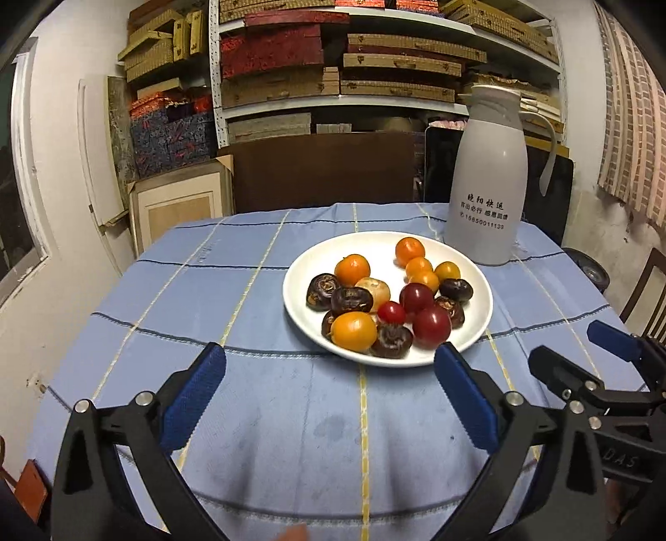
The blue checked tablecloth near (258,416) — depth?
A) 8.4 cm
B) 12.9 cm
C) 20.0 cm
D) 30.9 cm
C
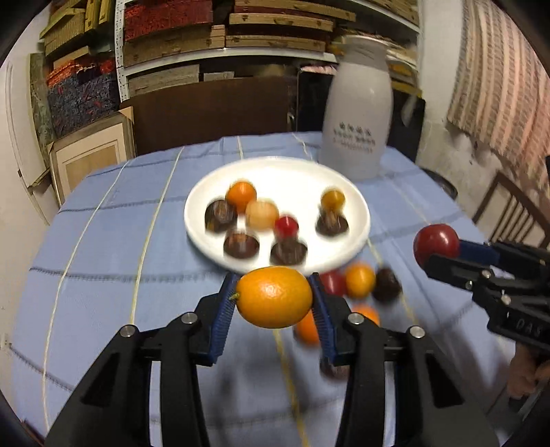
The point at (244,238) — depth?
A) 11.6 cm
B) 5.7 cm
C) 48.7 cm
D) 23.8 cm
D
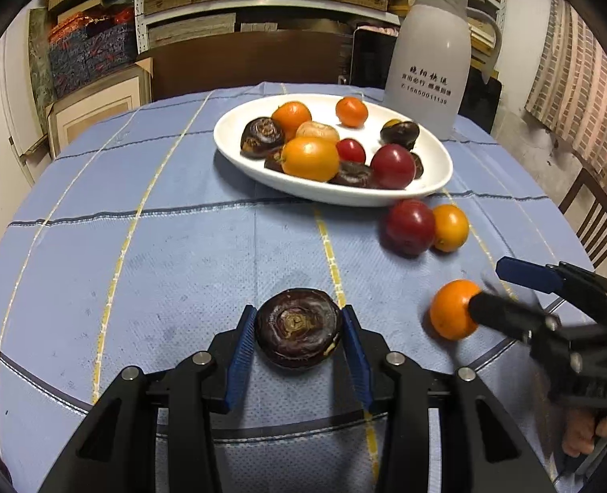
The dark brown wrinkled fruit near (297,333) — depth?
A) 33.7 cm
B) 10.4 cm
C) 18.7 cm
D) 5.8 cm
B
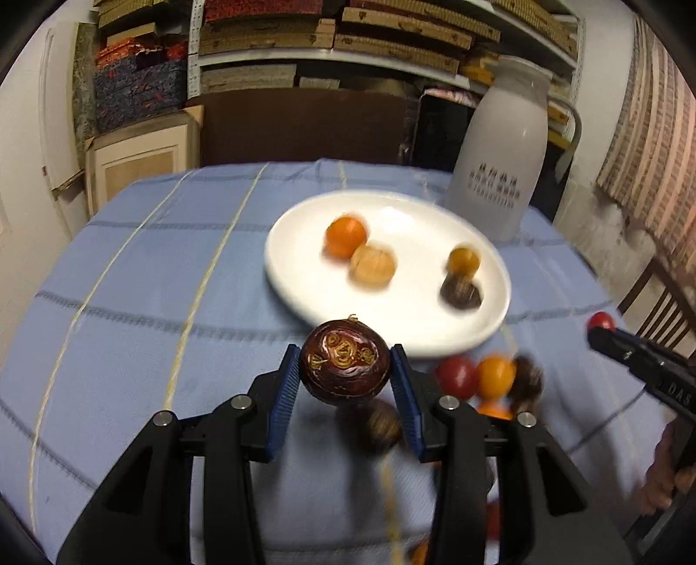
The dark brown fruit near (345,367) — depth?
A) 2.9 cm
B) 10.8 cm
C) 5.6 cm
B
